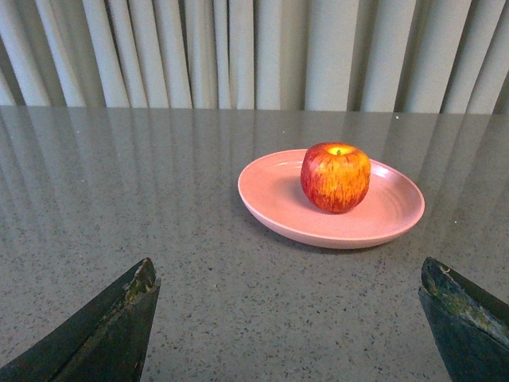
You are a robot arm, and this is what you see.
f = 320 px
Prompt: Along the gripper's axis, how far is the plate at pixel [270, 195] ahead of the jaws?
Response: 0.240 meters

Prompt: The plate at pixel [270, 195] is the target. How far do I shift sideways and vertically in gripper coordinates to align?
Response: right by 0.010 meters, then down by 0.114 meters

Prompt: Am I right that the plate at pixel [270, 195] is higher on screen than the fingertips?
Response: yes

